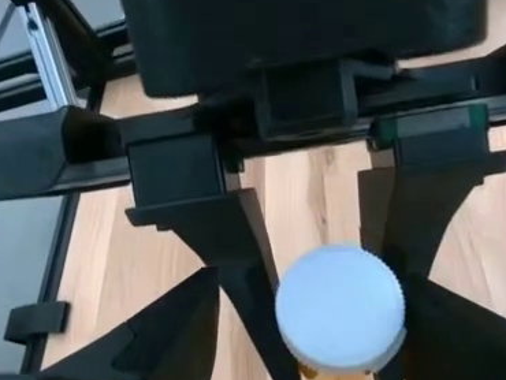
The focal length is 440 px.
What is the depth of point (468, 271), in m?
0.27
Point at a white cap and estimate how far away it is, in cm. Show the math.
Location: (339, 306)
Opposite edges: (275, 308), (404, 308)
Size in the image = 404 - 275 = 129 px
Physical size ≈ 2.5 cm
Depth = focal length · physical size / size in the image = 440 · 2.5 / 129 = 8.5 cm
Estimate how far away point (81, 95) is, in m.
0.48
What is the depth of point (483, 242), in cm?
27.7
